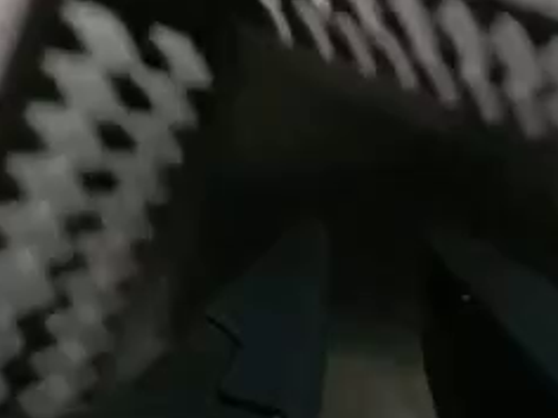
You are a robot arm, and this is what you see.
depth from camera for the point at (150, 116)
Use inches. 6.0 in
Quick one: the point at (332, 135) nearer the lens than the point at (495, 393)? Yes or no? no
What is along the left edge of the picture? It is a pale, lattice-like surface with dark gaps, possibly the side of a basket.
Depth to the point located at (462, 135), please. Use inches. 5.6 in
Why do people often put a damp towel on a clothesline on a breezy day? Moving air helps the water evaporate, so the towel dries faster.
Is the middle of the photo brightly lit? No, the middle of the photo is very dark.
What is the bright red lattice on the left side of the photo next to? The lattice is pale grey, not red; it's beside a dark area.
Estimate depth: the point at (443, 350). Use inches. 3.7 in
